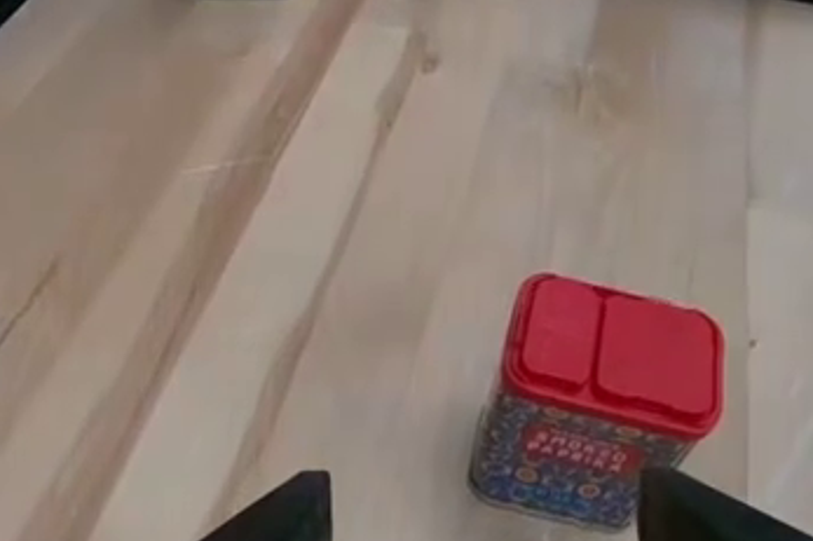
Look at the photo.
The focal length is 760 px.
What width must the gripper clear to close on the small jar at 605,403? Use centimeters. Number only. 6.2
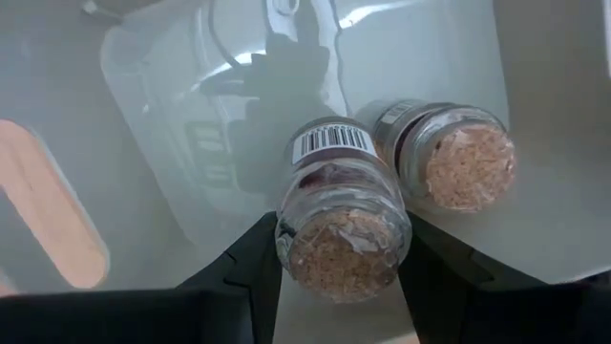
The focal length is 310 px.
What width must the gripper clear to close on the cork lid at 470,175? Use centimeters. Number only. 2.9
